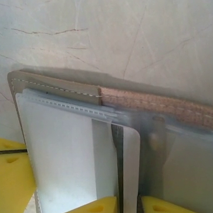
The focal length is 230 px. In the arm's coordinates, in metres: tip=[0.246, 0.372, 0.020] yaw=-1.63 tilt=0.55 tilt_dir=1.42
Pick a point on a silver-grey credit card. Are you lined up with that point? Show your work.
Silver-grey credit card: pixel (130, 156)
Going straight down, the gripper lands at: (128, 208)
Gap right in the image ≈ 0.002 m
Gap up in the image ≈ 0.024 m
Image right, in the arm's axes = (cos(yaw), sin(yaw)) = (cos(-1.63), sin(-1.63)) = (-0.059, -0.998)
Image up, in the arm's axes = (-sin(yaw), cos(yaw)) = (0.998, -0.059)
Move = gap right × image right + gap up × image up = 0.002 × (-0.059, -0.998) + 0.024 × (0.998, -0.059) = (0.024, -0.003) m
Goal = tip + move = (0.246, 0.372) + (0.024, -0.003) = (0.270, 0.369) m
Length of the move = √(0.024² + (-0.003)²) = 0.024 m
Lined up (within 0.02 m)? 0.024 ≥ 0.02, so no
